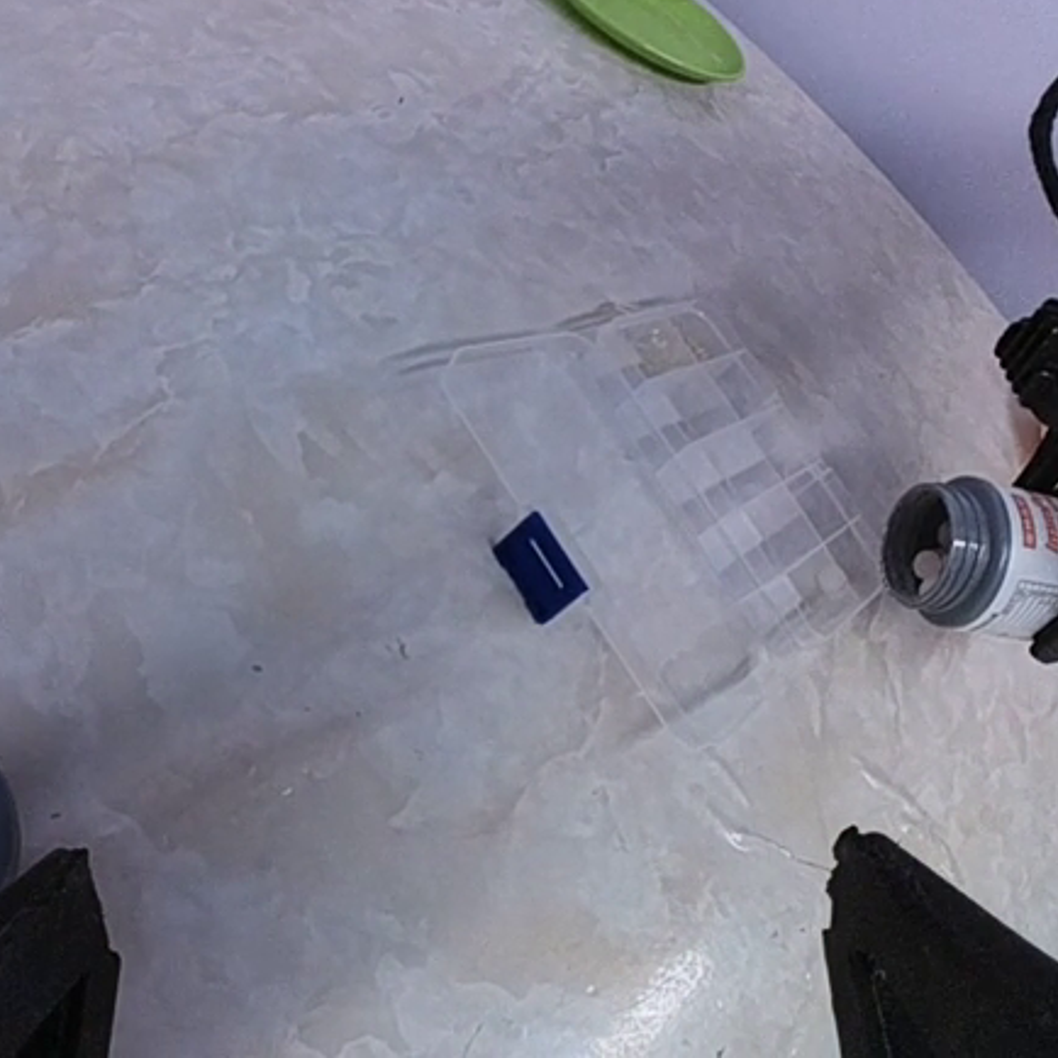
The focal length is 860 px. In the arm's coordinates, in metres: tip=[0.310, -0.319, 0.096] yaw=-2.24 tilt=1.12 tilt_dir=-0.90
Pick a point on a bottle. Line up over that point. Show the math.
Bottle: at (986, 557)
Where the gripper would land: (290, 941)
Offset right in the image ≈ 0.196 m
Offset up in the image ≈ 0.099 m
Image right, in the arm's axes = (cos(yaw), sin(yaw)) = (cos(-2.24), sin(-2.24)) = (-0.620, -0.784)
Image up, in the arm's axes = (-sin(yaw), cos(yaw)) = (0.784, -0.620)
Move = offset right × image right + offset up × image up = 0.196 × (-0.620, -0.784) + 0.099 × (0.784, -0.620) = (-0.044, -0.215) m
Target = tip + move = (0.310, -0.319) + (-0.044, -0.215) = (0.266, -0.534) m
Distance to move = √((-0.044)² + (-0.215)²) = 0.219 m
Lined up to begin with (within 0.02 m)? 0.219 ≥ 0.02, so no
